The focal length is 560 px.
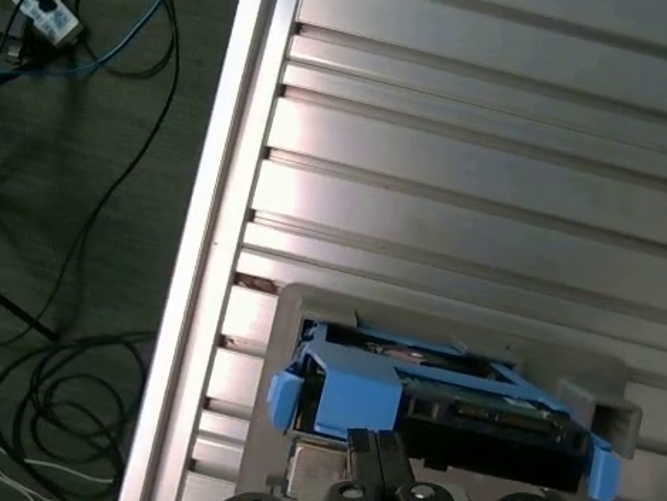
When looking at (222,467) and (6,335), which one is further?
(6,335)

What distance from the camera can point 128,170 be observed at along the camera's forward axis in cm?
118.6

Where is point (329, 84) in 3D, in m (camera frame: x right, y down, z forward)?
(-0.003, -0.103, 0.348)

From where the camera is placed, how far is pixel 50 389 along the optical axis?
1206mm

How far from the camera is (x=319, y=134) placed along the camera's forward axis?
348 mm

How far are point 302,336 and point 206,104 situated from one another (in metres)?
0.99

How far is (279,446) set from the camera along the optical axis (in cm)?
34.0

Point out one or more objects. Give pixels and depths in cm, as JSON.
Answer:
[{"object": "ribbed table", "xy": [525, 103], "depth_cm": 34.6}, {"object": "grey holder", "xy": [482, 323], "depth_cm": 34.9}, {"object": "disk", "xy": [468, 420], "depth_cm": 19.4}]

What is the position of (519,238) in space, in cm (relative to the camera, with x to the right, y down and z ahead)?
(11.6, -0.8, 34.8)

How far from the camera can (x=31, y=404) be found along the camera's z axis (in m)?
1.21

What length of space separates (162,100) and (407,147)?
961 millimetres

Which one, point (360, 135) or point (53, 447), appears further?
point (53, 447)

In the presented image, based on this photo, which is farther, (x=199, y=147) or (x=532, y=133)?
(x=199, y=147)

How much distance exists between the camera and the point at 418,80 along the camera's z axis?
13.66 inches

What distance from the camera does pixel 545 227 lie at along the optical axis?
1.140 ft

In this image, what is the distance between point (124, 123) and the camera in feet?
3.89

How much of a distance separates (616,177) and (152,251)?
1.01 meters

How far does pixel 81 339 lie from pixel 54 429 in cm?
20.5
